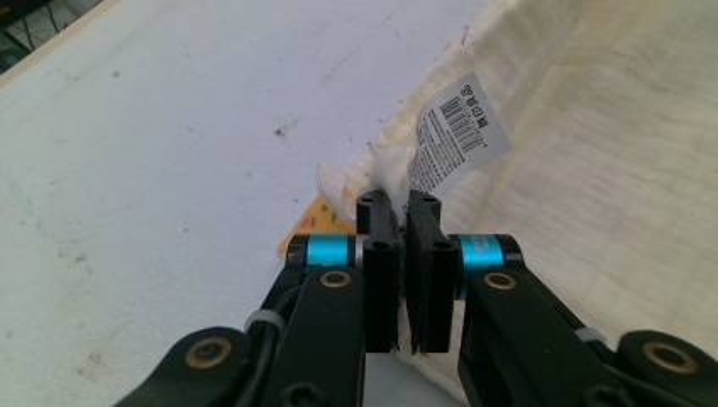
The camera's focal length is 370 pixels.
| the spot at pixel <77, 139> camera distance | 22.9 cm |
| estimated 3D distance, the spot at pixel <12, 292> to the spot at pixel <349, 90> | 19.4 cm |
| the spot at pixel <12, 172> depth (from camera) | 22.8 cm |
